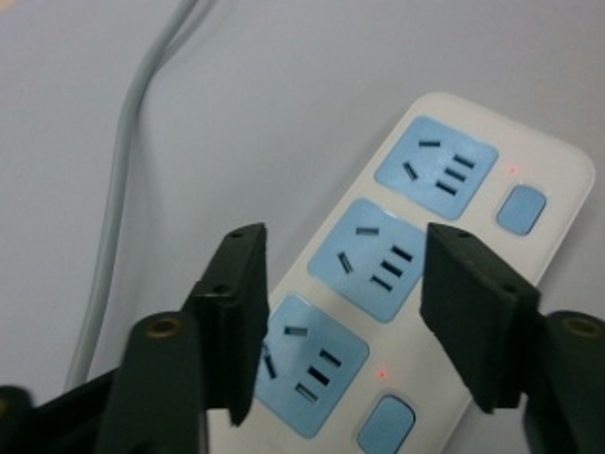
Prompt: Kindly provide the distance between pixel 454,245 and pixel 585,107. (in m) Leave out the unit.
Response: 0.146

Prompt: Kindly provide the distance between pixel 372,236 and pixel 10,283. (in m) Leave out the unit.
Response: 0.178

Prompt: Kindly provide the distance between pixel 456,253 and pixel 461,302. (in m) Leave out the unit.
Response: 0.010

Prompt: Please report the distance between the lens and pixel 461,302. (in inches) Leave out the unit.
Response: 3.2

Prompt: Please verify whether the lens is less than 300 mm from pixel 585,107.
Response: yes

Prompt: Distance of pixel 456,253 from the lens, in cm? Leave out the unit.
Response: 8.4

